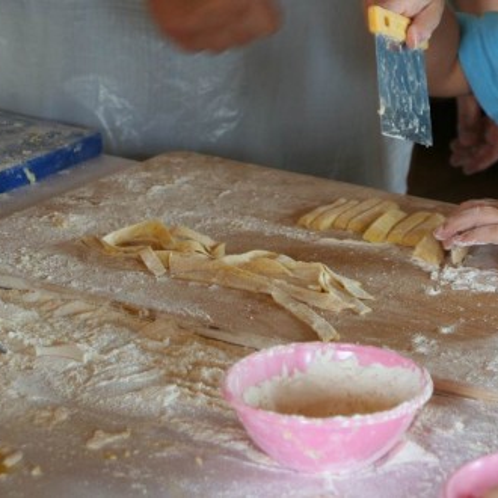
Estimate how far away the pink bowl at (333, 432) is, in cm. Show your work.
Endpoints: (224, 394), (432, 394)
Actual size ≈ 14.3 cm
Size in the image = 432 − 224 = 208 px
Focal length ≈ 2110 px
Depth = focal length × actual size / size in the image = 2110 × 14.3 / 208 = 145.1 cm
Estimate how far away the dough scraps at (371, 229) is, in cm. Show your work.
Endpoints: (301, 215), (444, 262)
Actual size ≈ 12.9 cm
Size in the image = √((444 − 301)² + (262 − 215)²) = 151 px
Depth = focal length × actual size / size in the image = 2110 × 12.9 / 151 = 180.3 cm
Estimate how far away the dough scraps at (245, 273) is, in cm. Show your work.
Endpoints: (80, 238), (339, 337)
Actual size ≈ 22.2 cm
Size in the image = √((339 − 80)² + (337 − 238)²) = 277 px
Depth = focal length × actual size / size in the image = 2110 × 22.2 / 277 = 169.1 cm
